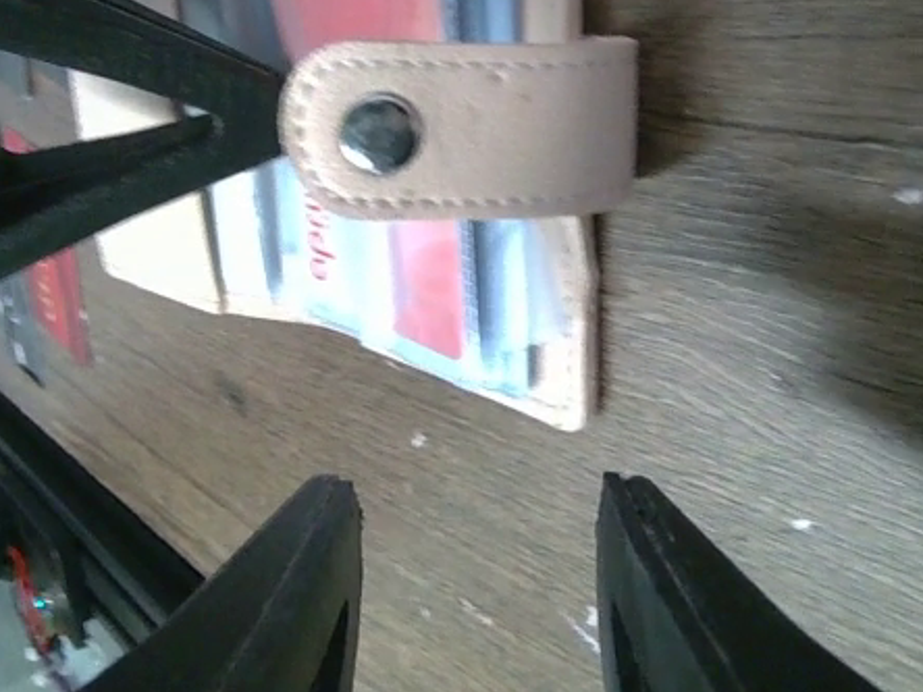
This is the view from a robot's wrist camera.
> How far should I advance the hand so its fingertips are level with the card holder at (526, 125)? Round it. Write numbers in words.
one inch
> Is the gripper lined up with the card holder to within 0.9 inches? Reply YES or NO.
NO
